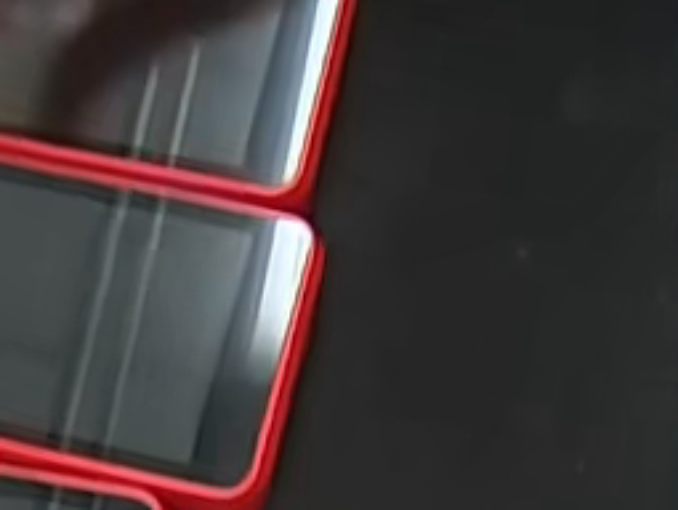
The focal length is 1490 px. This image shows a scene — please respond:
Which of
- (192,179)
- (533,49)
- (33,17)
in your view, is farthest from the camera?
(33,17)

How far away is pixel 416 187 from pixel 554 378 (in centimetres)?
5.0

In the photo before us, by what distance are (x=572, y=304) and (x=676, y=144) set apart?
45 millimetres

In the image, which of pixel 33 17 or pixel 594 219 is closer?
pixel 594 219

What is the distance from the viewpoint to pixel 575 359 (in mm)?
294

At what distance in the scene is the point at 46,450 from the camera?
267 millimetres

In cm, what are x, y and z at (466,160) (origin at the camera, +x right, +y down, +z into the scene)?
(2.6, -2.0, 31.5)

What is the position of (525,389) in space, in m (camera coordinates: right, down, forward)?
(0.036, 0.026, 0.292)

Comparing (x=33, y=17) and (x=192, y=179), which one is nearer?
(x=192, y=179)

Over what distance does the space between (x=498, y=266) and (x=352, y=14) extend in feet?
0.221

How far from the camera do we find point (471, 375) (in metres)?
0.292

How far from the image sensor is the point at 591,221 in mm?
308

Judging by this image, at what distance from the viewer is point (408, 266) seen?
11.86 inches

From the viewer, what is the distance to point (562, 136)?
1.049 feet

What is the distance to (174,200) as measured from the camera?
29.4cm

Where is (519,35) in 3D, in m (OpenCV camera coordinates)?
(0.039, -0.047, 0.330)

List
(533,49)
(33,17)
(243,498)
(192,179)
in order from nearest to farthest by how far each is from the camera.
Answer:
(243,498) < (192,179) < (533,49) < (33,17)

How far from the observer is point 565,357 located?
0.966ft

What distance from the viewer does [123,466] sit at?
0.267m

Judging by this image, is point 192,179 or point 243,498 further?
point 192,179
